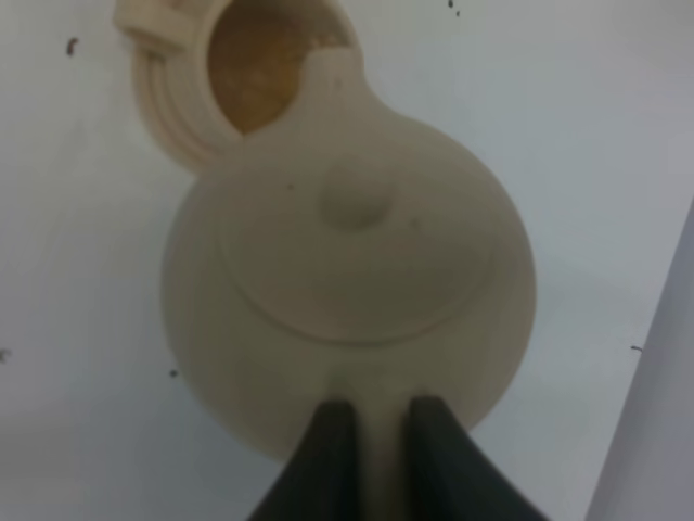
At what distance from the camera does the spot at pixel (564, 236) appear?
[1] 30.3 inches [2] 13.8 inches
2
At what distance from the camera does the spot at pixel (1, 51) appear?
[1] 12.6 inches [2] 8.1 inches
2
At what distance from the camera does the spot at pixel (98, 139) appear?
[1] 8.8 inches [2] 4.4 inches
1
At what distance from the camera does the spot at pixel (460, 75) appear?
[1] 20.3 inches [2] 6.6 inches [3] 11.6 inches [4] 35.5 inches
3
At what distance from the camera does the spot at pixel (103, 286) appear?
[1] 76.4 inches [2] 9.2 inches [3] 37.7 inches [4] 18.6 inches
2
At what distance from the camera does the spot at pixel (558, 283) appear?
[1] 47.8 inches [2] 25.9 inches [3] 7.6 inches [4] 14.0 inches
4
